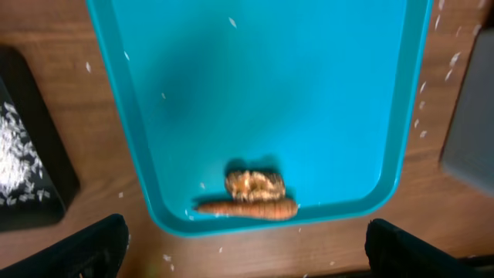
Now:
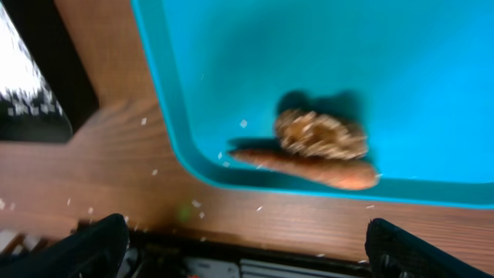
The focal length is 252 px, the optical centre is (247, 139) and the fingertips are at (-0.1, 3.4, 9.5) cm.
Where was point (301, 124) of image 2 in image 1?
[242, 179]
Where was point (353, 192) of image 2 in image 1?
[285, 221]
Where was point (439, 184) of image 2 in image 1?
[336, 205]
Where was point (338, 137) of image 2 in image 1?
[267, 184]
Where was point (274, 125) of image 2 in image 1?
[224, 183]
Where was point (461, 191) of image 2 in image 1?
[349, 207]
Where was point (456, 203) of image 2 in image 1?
[348, 215]
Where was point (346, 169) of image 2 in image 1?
[276, 205]
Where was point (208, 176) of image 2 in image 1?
[177, 229]
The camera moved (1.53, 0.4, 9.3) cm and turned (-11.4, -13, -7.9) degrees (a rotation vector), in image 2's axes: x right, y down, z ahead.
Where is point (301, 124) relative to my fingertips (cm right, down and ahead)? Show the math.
In image 1: (242, 179)
Lens distortion: small
Without the rotation = (242, 179) rotated by (11.4, 13, 7.9) degrees = (298, 132)
Shift in y = 132 - 124 = 8 px, too small to triangulate
Estimated depth ≈ 18.5 cm
Right of the camera = (x - centre x) * depth / focal length = (301 - 247) * 18.5 / 252 = 4.0 cm
Down from the camera = (y - centre y) * depth / focal length = (124 - 139) * 18.5 / 252 = -1.1 cm
Offset = (right, down, depth) - fingertips = (4.0, -1.1, 18.5) - (-0.1, 3.4, 9.5) = (4.1, -4.5, 9.0) cm
Between the fingers? no
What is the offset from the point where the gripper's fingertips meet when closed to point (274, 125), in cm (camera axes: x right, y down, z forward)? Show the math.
In image 1: (224, 183)
Lens distortion: small
Without the rotation = (224, 183) rotated by (11.4, 13, 7.9) degrees = (279, 133)
Shift in y = 133 - 125 = 8 px, too small to triangulate
Estimated depth ≈ 20.1 cm
Right of the camera = (x - centre x) * depth / focal length = (274 - 247) * 20.1 / 252 = 2.2 cm
Down from the camera = (y - centre y) * depth / focal length = (125 - 139) * 20.1 / 252 = -1.1 cm
Offset = (right, down, depth) - fingertips = (2.2, -1.1, 20.1) - (-0.1, 3.4, 9.5) = (2.3, -4.5, 10.6) cm
Between the fingers? no
